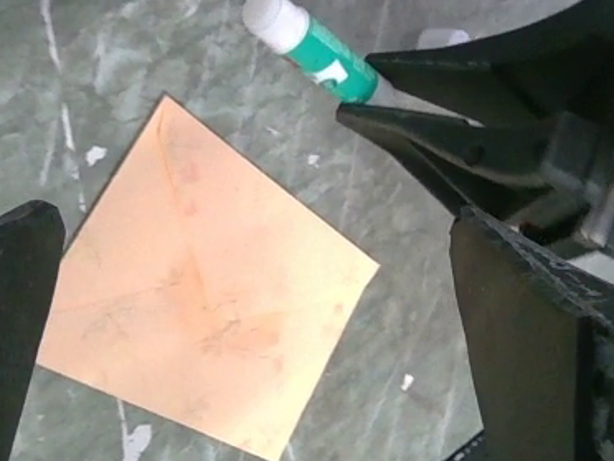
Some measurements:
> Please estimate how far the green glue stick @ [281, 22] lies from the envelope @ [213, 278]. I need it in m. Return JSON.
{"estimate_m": 0.121}
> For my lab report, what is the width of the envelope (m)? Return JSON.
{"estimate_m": 0.111}
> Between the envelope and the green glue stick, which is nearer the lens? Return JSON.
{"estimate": "green glue stick"}
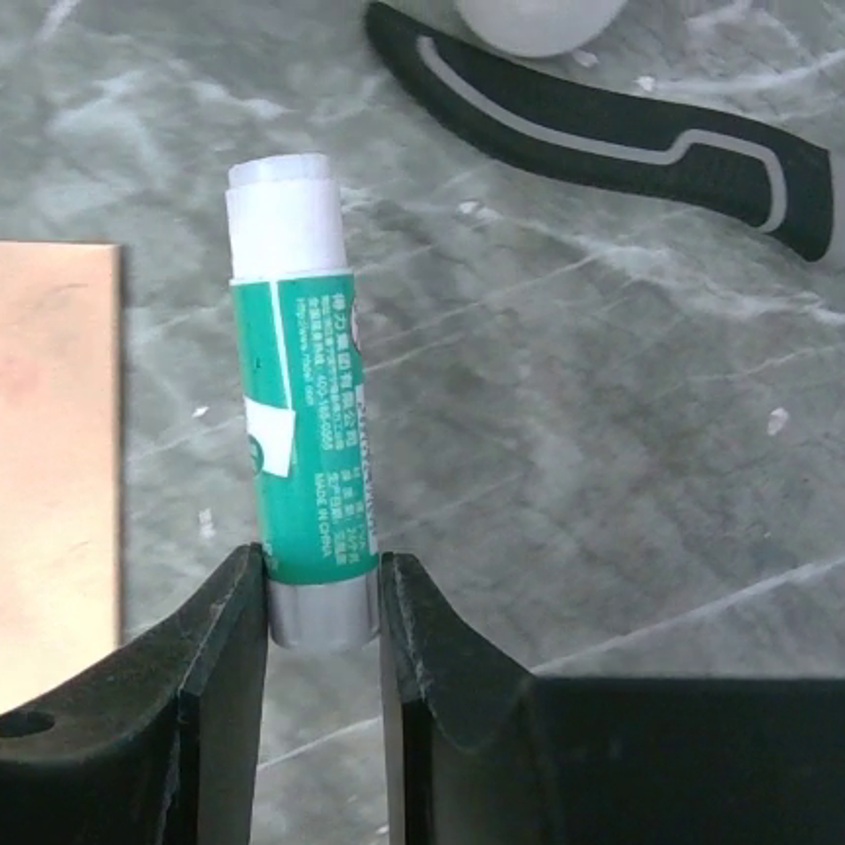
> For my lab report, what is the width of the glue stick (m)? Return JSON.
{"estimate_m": 0.019}
